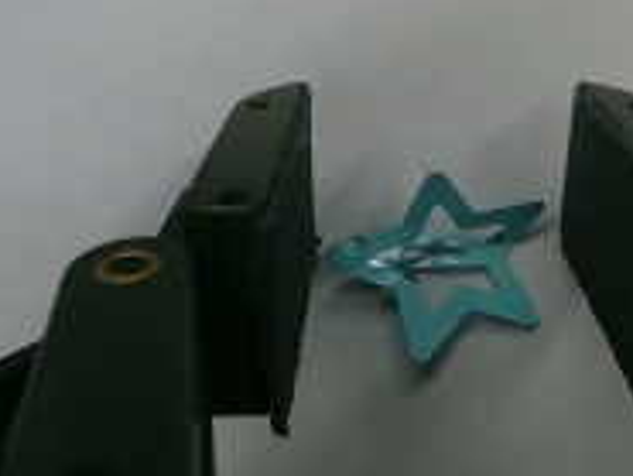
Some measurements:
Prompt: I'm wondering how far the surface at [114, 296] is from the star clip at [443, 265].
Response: 5.4 cm

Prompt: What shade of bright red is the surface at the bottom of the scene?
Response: It isn't red; it's pale grey

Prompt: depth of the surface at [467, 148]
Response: 11.3 cm

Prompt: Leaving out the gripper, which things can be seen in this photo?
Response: A teal star-shaped hair clip and the surface under it

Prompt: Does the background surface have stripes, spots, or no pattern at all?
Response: No pattern; it's plain

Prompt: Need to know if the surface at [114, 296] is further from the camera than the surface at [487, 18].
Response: No

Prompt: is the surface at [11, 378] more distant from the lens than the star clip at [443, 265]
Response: No

